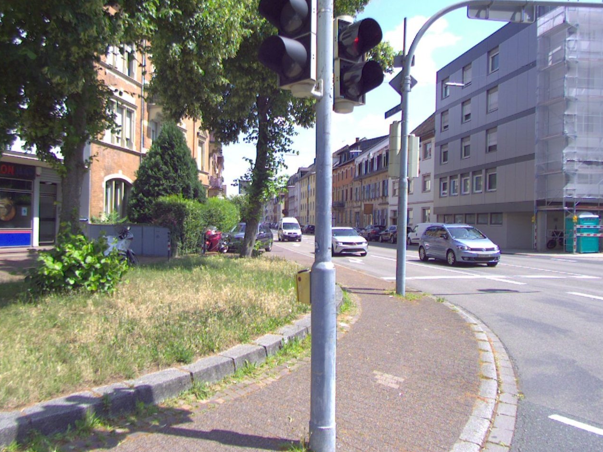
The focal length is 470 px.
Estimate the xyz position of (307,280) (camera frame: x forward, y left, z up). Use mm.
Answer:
(8657, -82, -957)

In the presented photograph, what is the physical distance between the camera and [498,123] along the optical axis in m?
34.8

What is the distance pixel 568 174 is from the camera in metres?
28.9

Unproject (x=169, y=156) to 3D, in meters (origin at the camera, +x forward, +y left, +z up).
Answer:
(21.05, 6.04, 3.07)

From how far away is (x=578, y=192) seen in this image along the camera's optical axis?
101ft

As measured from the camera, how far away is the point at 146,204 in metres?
20.0

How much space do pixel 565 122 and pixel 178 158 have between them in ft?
70.5

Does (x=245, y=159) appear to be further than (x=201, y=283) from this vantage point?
Yes

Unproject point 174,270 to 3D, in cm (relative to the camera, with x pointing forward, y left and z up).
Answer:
(1046, 288, -97)

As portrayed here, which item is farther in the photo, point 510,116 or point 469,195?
point 469,195

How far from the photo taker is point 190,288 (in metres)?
7.20

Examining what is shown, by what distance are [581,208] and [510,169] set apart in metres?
4.66

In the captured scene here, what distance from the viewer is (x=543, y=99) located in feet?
97.1

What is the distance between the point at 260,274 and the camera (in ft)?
31.9

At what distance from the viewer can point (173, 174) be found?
67.8ft

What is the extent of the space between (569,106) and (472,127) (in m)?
9.47

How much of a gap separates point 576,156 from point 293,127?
2313 cm

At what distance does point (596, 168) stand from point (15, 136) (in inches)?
1186

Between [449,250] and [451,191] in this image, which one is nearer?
[449,250]

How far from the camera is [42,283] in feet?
21.8

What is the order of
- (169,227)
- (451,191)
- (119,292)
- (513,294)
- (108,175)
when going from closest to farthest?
(119,292), (513,294), (169,227), (108,175), (451,191)

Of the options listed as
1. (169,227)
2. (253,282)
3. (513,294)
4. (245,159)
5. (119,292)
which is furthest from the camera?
(169,227)

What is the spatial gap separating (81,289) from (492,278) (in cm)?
1105
